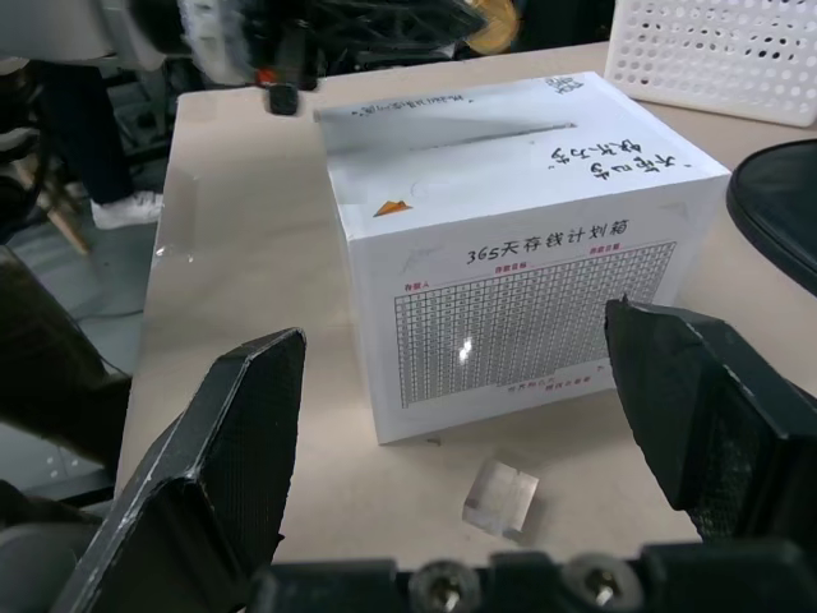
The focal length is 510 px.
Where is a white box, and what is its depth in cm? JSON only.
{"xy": [545, 201], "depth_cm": 20.2}
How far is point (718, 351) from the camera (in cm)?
6.9
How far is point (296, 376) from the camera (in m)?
0.10
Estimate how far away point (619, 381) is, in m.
0.10
